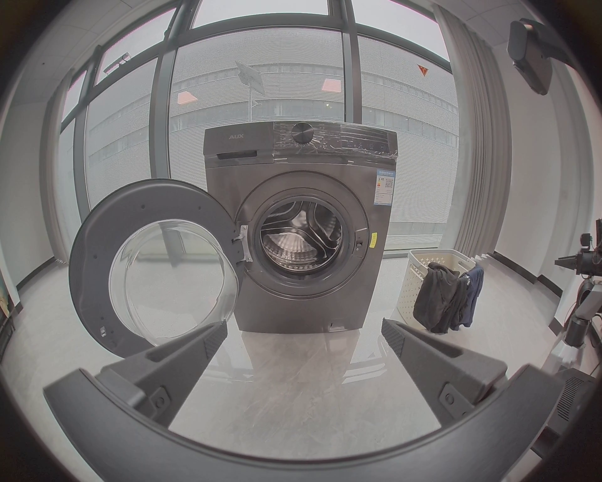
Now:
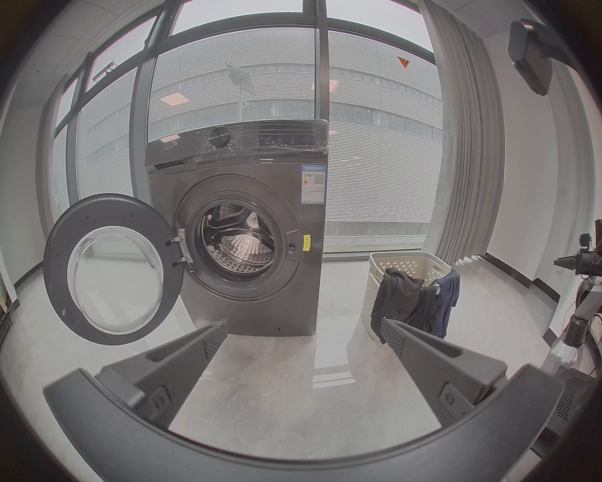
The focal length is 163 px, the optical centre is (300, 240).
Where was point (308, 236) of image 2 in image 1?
[375, 234]
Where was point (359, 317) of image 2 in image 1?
[395, 310]
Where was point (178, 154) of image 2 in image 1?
[251, 145]
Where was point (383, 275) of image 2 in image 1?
[427, 269]
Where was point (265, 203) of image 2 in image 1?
[340, 202]
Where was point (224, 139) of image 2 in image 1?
[307, 135]
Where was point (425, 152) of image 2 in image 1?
[441, 156]
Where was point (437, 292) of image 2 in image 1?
[468, 283]
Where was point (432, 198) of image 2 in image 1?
[447, 200]
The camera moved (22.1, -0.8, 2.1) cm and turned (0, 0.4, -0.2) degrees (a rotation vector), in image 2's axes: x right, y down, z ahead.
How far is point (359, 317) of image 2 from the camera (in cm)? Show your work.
Match in image 1: (395, 310)
Lens distortion: too large to triangulate
Depth by eye ≈ 79.4 cm
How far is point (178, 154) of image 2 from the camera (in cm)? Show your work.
Match in image 1: (251, 145)
Lens distortion: too large to triangulate
Depth by eye ≈ 37.3 cm
